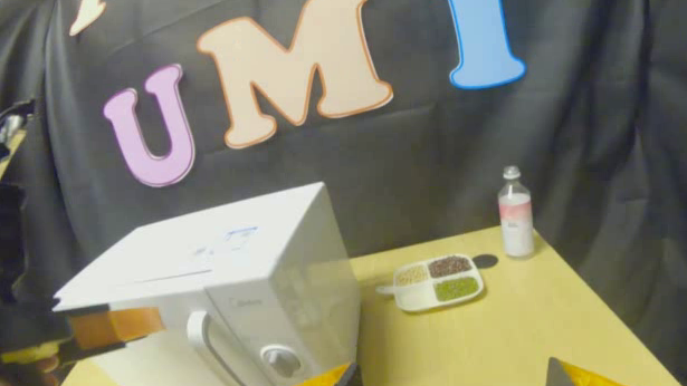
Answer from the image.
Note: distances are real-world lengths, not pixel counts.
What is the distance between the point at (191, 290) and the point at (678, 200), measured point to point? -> approximately 93.4cm
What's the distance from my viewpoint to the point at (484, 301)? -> approximately 53.0cm
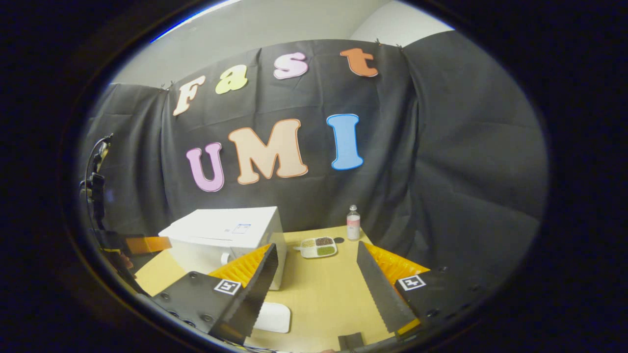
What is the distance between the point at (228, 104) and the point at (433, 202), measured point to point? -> approximately 126.0cm
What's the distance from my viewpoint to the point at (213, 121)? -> approximately 71.1cm
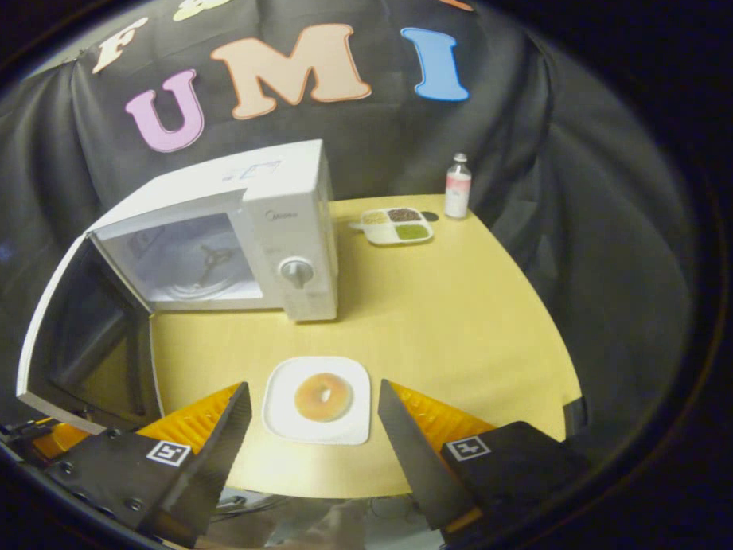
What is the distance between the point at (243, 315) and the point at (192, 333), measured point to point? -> approximately 12.3cm
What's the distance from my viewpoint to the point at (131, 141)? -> approximately 44.9cm
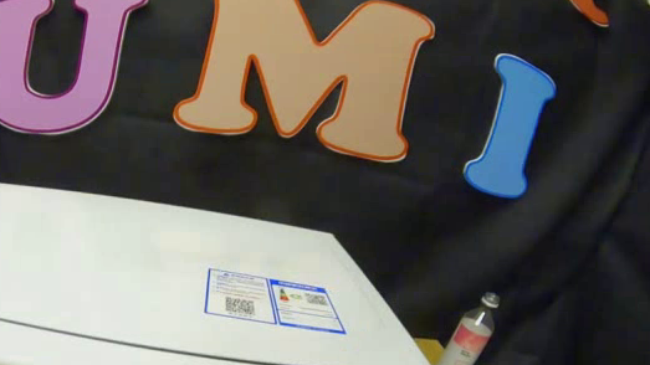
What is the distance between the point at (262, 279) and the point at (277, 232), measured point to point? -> approximately 12.2cm
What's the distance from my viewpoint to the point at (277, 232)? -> approximately 37.1cm
